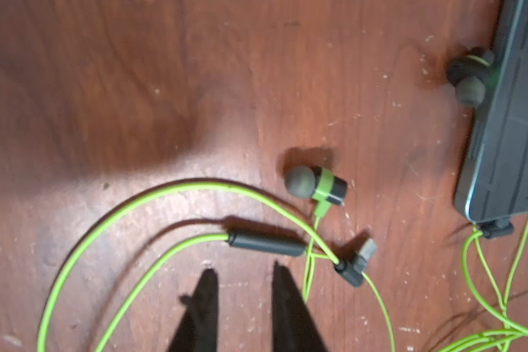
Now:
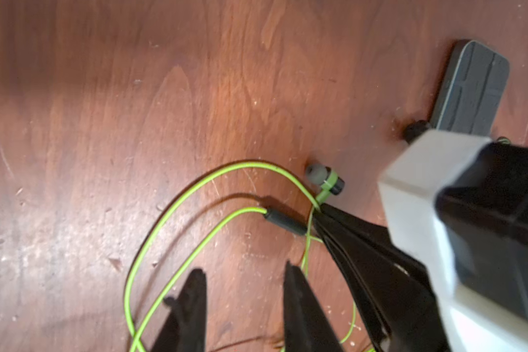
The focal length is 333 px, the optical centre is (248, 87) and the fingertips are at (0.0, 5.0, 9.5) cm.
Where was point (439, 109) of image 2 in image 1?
[507, 22]
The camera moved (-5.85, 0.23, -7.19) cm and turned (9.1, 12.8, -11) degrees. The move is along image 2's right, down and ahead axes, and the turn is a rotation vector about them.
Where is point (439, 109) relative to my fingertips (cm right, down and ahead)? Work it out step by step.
In image 1: (507, 22)
Lens distortion: small
With the camera's turn undone = (507, 22) rotated by (-9.1, -12.8, 11) degrees = (404, 117)
Shift in x = 404 - 439 = -35 px
Pixels from centre = 404 - 248 = 156 px
Depth = (focal length * move right - pixels from centre * move ahead) / shift = (333 * (-5.85) - 156 * (-7.19)) / (-35) = (-1948.05 - (-1121.64)) / (-35) = -826.41 / (-35) = 23.6 cm
Right of the camera ≈ 13.5 cm
Down from the camera ≈ 1.4 cm
Offset = (right, down, depth) - fingertips = (13.5, 1.4, 23.6) - (0.0, 5.0, 9.5) = (13.5, -3.6, 14.1) cm
Between the fingers? no
